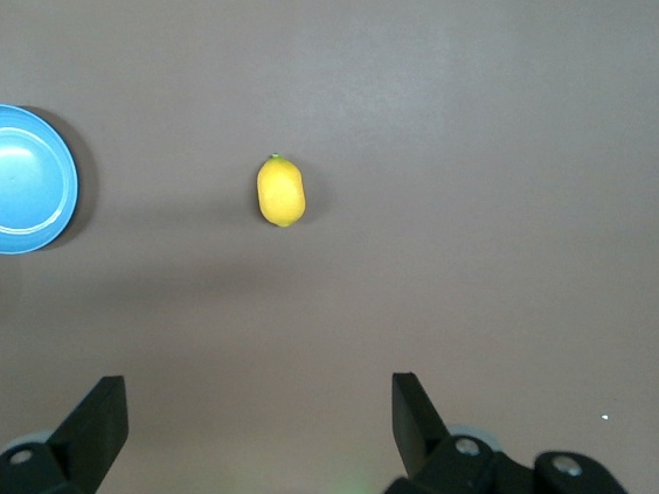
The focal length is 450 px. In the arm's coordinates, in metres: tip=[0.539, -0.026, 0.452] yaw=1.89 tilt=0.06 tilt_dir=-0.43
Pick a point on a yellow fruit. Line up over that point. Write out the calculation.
Yellow fruit: at (278, 179)
Going straight down, the gripper lands at: (290, 212)
Error right in the image ≈ -0.015 m
Error up in the image ≈ 0.042 m
Image right, in the arm's axes = (cos(yaw), sin(yaw)) = (cos(1.89), sin(1.89)) = (-0.314, 0.949)
Image up, in the arm's axes = (-sin(yaw), cos(yaw)) = (-0.949, -0.314)
Move = error right × image right + error up × image up = -0.015 × (-0.314, 0.949) + 0.042 × (-0.949, -0.314) = (-0.035, -0.027) m
Target = tip + move = (0.539, -0.026) + (-0.035, -0.027) = (0.504, -0.053) m
Distance to move = √((-0.035)² + (-0.027)²) = 0.044 m
Already lined up (within 0.02 m)? 0.044 ≥ 0.02, so no
